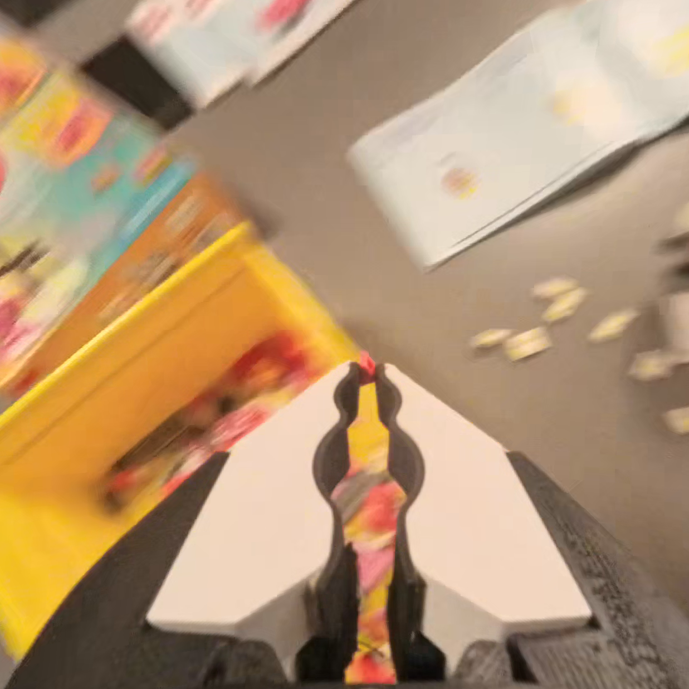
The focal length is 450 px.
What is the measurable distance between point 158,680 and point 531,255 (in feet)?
1.139

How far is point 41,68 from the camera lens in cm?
38.1

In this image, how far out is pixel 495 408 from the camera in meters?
0.308

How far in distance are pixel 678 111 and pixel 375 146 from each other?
0.225 metres

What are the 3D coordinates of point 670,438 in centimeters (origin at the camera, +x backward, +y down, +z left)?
(-28.1, 6.5, -22.2)

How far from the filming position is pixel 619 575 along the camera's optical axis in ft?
0.206

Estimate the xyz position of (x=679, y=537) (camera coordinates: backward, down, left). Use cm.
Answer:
(-26.1, 12.6, -21.9)

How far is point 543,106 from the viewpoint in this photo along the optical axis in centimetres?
35.8

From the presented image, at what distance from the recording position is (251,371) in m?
0.338

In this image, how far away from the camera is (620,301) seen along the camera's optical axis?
0.317 m

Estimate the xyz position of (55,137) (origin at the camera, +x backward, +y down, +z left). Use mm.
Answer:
(-357, -138, 199)

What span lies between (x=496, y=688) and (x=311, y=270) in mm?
335

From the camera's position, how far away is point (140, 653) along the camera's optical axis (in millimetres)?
56

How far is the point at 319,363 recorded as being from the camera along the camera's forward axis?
33.3 cm

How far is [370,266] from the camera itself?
0.358 metres

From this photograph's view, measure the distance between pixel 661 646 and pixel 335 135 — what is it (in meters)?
0.406
